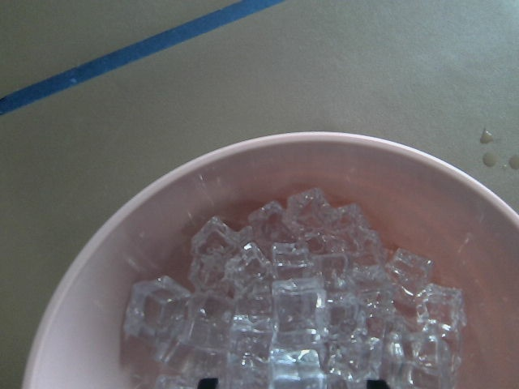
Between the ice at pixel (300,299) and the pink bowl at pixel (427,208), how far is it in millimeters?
The straight-line distance between the pink bowl at pixel (427,208) and the ice at pixel (300,299) is 71 mm.

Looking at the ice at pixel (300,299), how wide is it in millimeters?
Measured across, the ice at pixel (300,299) comes to 25 mm.

